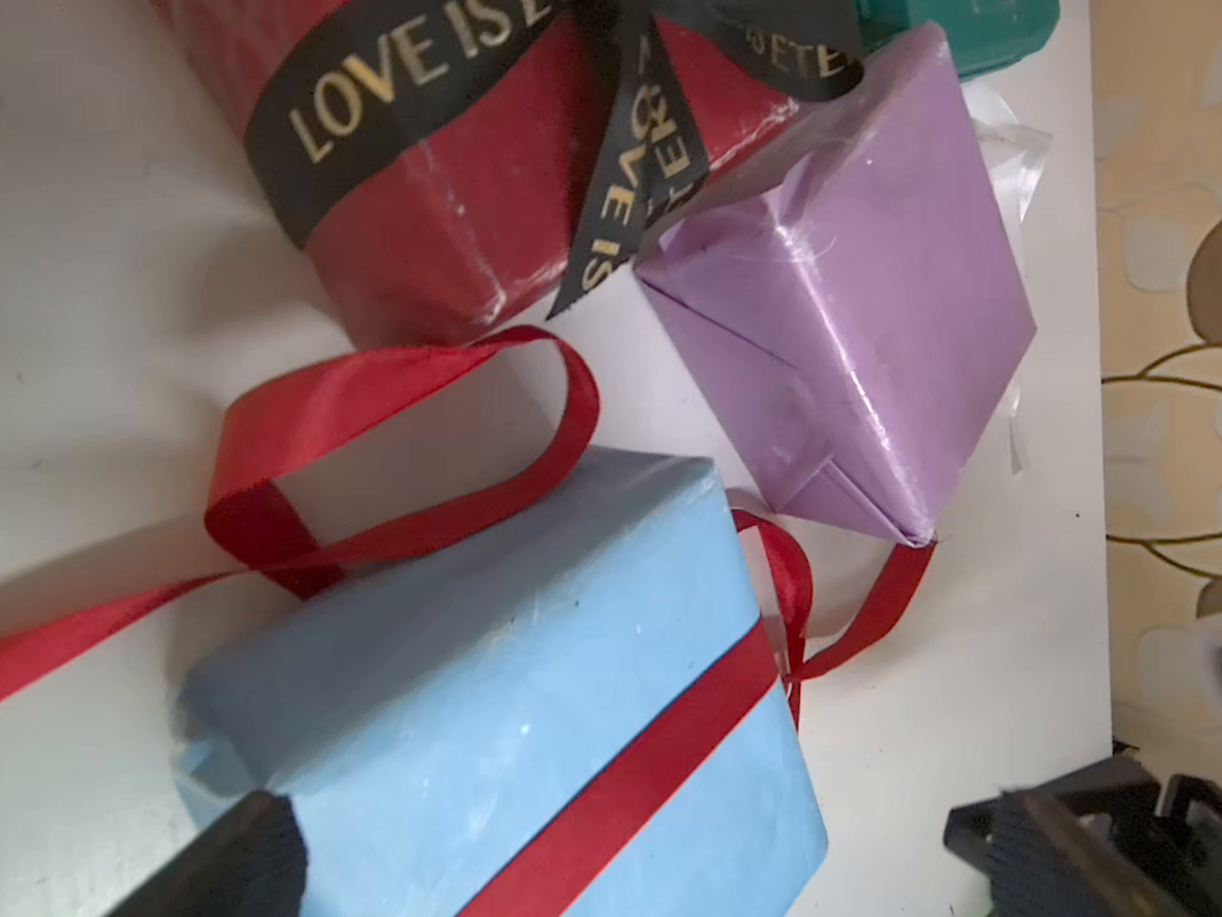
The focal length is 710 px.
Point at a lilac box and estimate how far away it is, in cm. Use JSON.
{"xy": [836, 291], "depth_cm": 22.7}
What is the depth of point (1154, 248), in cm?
63.5
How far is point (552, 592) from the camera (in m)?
0.160
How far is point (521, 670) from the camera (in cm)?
15.3
